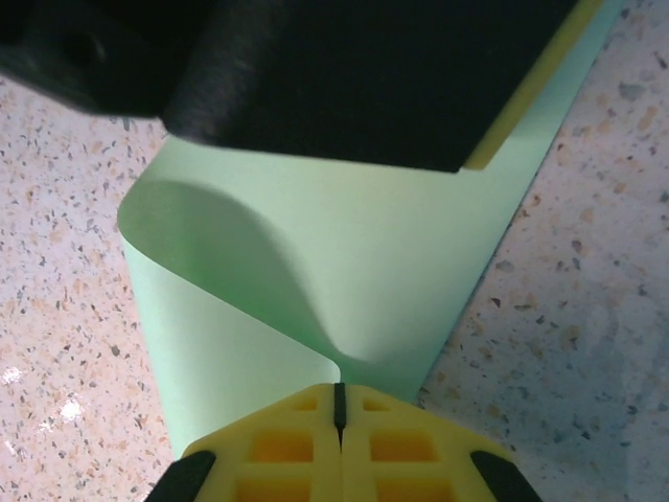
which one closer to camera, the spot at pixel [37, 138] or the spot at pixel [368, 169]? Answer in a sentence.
That would be the spot at pixel [368, 169].
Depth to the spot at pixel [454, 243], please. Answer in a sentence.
The camera is 9.4cm from the spot at pixel [454, 243].
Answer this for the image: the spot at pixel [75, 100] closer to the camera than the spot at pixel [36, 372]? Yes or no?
yes
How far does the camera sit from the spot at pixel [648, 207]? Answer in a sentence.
The depth is 8.2cm.
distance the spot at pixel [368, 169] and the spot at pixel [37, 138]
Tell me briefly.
Roughly 12.8cm.
